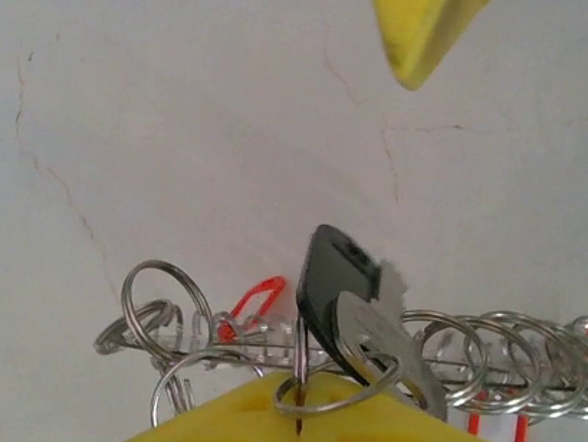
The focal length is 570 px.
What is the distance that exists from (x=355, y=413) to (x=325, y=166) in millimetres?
212

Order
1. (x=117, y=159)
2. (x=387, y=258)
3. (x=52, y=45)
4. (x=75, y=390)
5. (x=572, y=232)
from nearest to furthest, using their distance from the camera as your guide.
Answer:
(x=572, y=232) < (x=387, y=258) < (x=75, y=390) < (x=117, y=159) < (x=52, y=45)

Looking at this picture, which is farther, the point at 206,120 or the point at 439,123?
the point at 206,120

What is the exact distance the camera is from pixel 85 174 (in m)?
0.34

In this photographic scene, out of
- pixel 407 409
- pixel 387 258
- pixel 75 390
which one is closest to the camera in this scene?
pixel 407 409

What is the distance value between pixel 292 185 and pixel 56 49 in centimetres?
19.7

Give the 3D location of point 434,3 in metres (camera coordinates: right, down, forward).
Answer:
(0.018, -0.028, 0.071)

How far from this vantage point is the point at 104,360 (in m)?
0.30

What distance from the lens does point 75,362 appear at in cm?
31.2

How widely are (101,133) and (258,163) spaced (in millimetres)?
108

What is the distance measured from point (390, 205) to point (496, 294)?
0.06 m

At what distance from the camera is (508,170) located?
0.25 metres

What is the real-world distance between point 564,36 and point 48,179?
295 mm

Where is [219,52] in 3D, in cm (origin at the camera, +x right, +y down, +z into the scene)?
(-4.3, -9.6, 31.8)

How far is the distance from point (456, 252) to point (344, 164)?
0.07 m

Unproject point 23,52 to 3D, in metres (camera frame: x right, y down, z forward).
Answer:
(-0.183, -0.114, 0.374)

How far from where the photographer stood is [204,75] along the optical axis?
1.045 ft

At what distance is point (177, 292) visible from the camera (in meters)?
0.30

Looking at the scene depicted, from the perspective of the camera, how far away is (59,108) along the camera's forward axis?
353 millimetres

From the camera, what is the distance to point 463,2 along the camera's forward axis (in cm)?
8.0

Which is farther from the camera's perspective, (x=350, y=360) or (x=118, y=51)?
(x=118, y=51)

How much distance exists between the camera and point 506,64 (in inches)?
10.26

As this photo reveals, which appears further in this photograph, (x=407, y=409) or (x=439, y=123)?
(x=439, y=123)
